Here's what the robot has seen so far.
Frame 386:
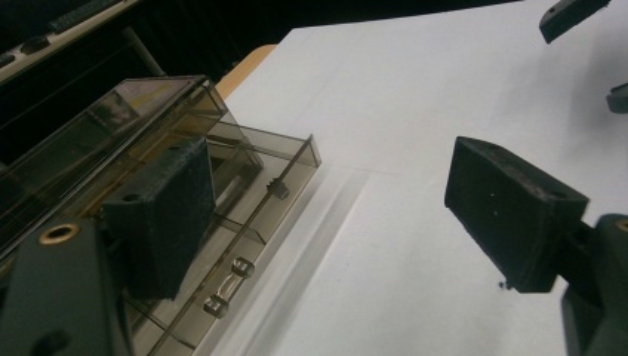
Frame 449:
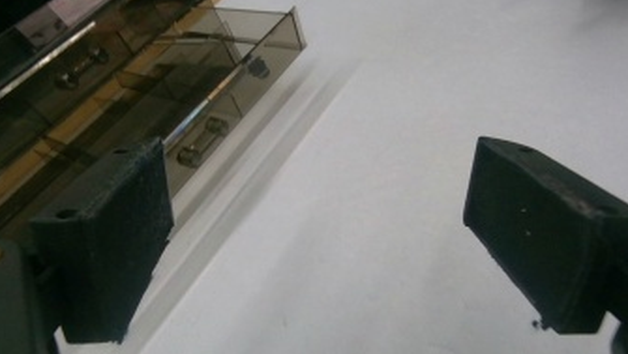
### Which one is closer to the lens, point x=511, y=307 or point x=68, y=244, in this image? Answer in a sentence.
Point x=68, y=244 is nearer the lens.

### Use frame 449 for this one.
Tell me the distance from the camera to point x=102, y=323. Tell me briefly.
Looks like 7.3 cm.

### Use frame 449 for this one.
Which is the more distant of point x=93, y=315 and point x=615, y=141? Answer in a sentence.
Point x=615, y=141, it's more distant.

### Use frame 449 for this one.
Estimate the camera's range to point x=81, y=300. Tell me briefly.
About 7.2 cm.

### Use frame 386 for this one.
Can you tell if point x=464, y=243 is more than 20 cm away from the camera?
yep

